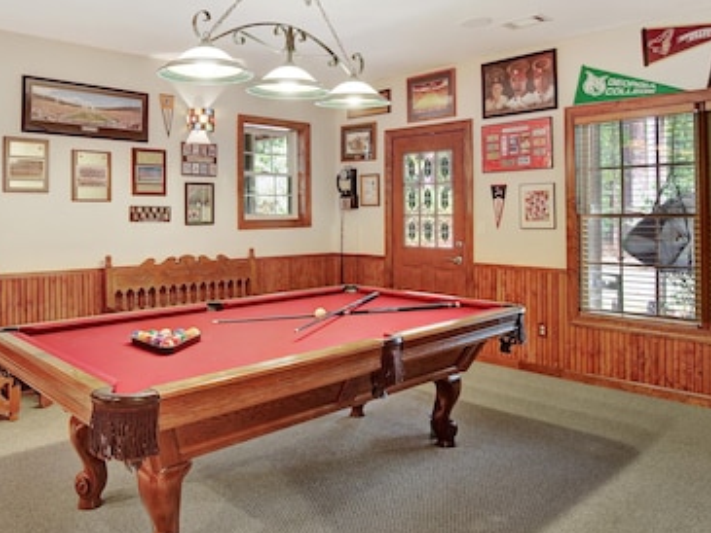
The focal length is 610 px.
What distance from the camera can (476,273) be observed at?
586 centimetres

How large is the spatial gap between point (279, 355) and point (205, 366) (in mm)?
352

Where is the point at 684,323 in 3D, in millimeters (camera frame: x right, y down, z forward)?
(2318, 386, 4858)

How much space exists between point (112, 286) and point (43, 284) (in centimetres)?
53

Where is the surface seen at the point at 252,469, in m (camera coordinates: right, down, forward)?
(-0.56, 1.06, 3.26)

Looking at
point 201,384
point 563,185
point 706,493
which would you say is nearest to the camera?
point 201,384

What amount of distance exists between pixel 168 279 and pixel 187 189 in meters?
0.88

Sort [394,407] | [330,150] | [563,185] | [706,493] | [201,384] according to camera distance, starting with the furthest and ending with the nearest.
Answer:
[330,150] → [563,185] → [394,407] → [706,493] → [201,384]

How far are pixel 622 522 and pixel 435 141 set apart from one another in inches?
151

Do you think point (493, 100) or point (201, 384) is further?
point (493, 100)

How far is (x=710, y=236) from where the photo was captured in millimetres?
4714

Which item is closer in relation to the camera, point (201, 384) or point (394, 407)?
point (201, 384)

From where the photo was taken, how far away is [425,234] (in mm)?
6217

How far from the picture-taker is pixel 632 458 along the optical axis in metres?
3.72

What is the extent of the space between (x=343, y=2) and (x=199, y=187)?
90.1 inches

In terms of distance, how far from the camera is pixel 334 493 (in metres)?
3.07

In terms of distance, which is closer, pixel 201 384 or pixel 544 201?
pixel 201 384

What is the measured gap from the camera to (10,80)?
4.18 m

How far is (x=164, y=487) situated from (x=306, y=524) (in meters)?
0.75

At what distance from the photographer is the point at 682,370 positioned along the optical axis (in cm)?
484

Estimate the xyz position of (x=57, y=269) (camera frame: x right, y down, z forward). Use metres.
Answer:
(-2.36, 0.03, 4.55)

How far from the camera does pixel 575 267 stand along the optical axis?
17.3ft

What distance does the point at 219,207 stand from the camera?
18.6 ft
